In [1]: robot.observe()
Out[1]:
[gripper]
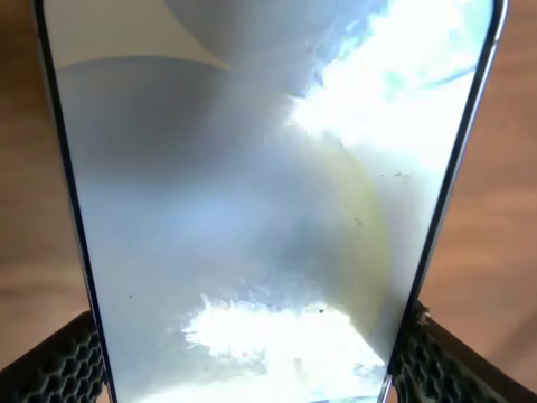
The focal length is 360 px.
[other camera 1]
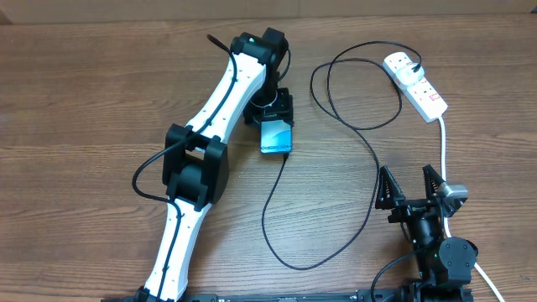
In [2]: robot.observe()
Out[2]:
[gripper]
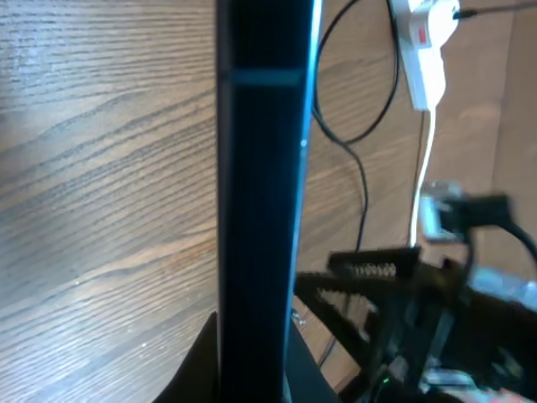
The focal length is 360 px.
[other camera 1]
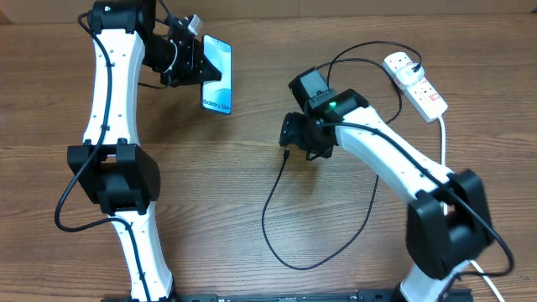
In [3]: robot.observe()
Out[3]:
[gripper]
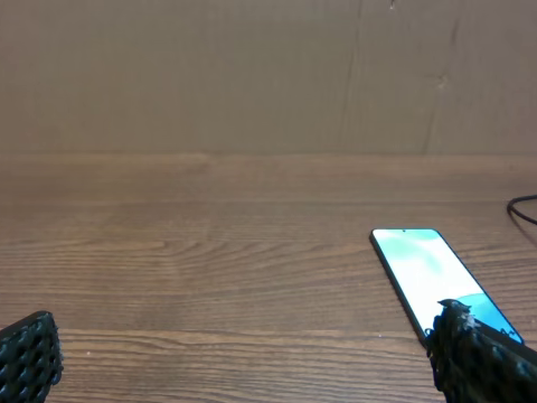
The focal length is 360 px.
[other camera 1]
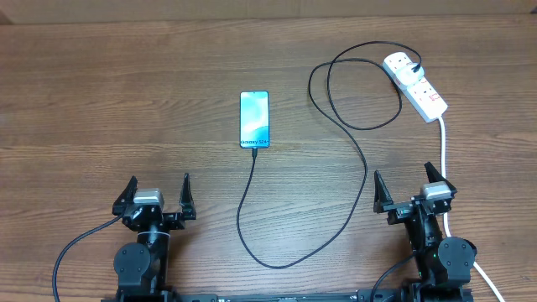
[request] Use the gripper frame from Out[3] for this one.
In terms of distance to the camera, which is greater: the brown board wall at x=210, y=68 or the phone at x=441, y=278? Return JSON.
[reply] {"value": "brown board wall"}
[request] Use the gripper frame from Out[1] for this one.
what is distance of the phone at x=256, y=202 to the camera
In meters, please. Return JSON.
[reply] {"value_m": 0.069}
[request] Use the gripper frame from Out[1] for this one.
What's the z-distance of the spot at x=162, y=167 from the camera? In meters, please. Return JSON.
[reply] {"value_m": 0.065}
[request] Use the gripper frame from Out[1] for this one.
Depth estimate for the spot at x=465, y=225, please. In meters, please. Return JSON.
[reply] {"value_m": 0.190}
